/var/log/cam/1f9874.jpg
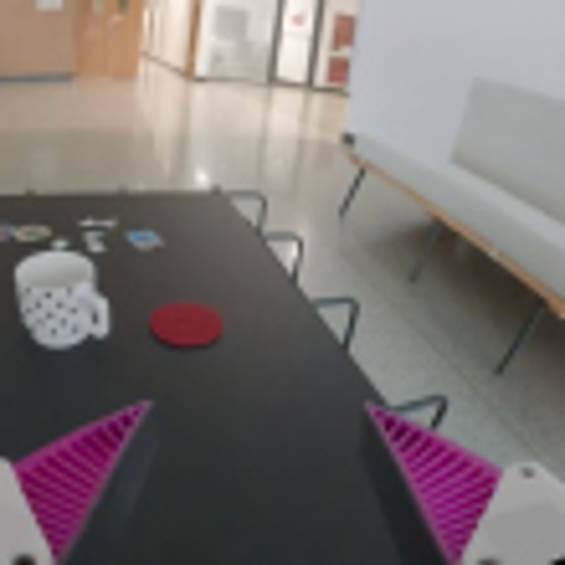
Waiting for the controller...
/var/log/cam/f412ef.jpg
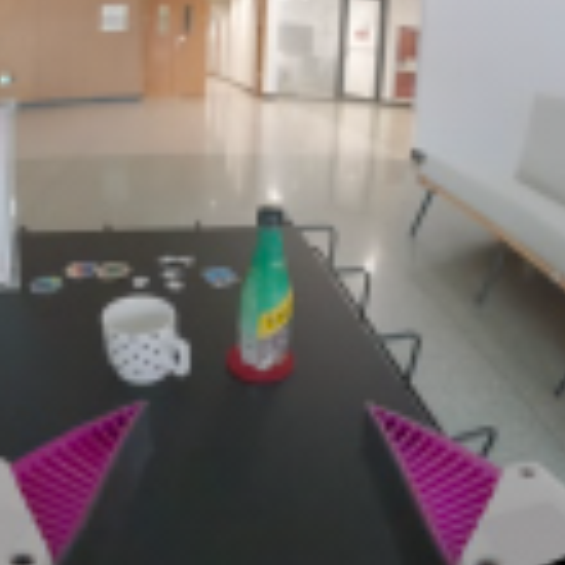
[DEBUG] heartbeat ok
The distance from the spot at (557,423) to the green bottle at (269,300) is 0.94 m.
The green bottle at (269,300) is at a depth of 0.53 m.
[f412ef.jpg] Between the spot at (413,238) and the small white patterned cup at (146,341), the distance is 1.85 m.
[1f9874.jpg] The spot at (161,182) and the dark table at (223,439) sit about 2.15 m from each other.
